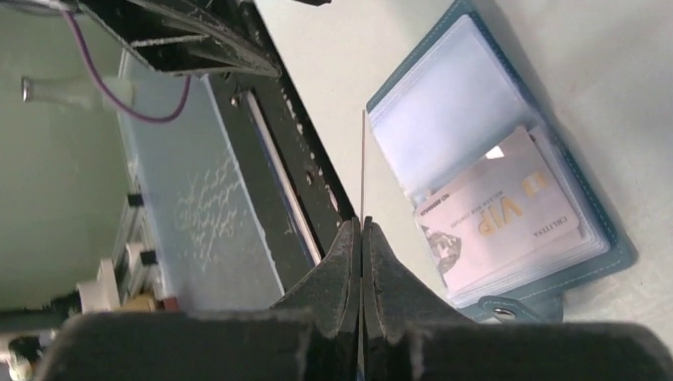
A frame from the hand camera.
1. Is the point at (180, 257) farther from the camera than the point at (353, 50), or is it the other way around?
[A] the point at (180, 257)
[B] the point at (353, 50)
A
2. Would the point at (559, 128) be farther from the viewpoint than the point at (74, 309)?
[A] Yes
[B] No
B
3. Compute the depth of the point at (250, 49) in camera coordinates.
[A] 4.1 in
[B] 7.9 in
B
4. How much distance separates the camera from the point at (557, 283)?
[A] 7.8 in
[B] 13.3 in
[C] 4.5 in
A
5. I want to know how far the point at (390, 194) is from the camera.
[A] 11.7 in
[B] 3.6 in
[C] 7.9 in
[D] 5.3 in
A
